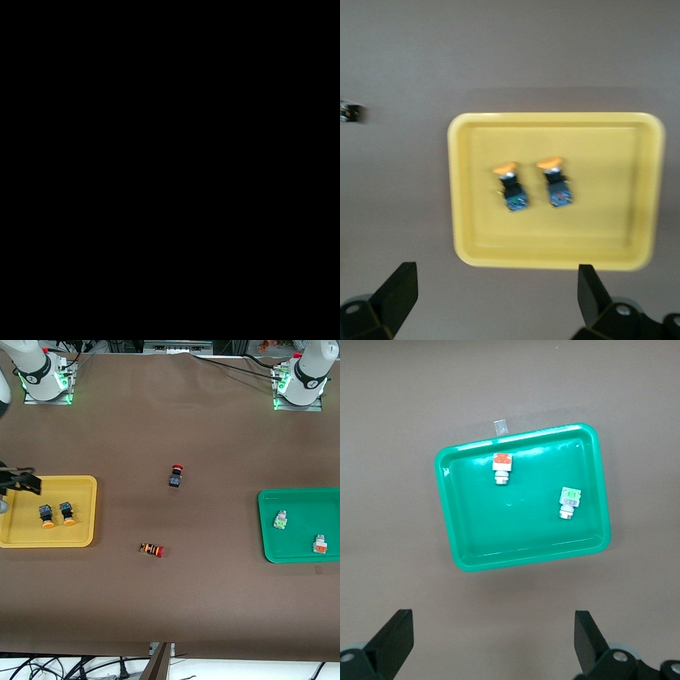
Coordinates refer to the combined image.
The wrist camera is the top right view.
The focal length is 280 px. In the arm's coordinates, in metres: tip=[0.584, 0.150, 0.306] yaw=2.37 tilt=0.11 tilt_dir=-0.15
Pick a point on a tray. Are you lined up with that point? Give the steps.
Tray: at (623, 213)
Going straight down, the gripper lands at: (526, 173)
Error right in the image: about 0.167 m
Error up in the image: about -0.069 m
Image right, in the arm's axes = (cos(yaw), sin(yaw)) = (cos(2.37), sin(2.37)) = (-0.717, 0.697)
Image up, in the arm's axes = (-sin(yaw), cos(yaw)) = (-0.697, -0.717)
Move = error right * image right + error up * image up = 0.167 * (-0.717, 0.697) + (-0.069) * (-0.697, -0.717) = (-0.072, 0.166) m
New position = tip + move = (0.584, 0.150) + (-0.072, 0.166) = (0.512, 0.316) m
Length of the move = sqrt((-0.072)^2 + 0.166^2) = 0.181 m
Lined up (within 0.02 m)? 0.181 >= 0.02, so no
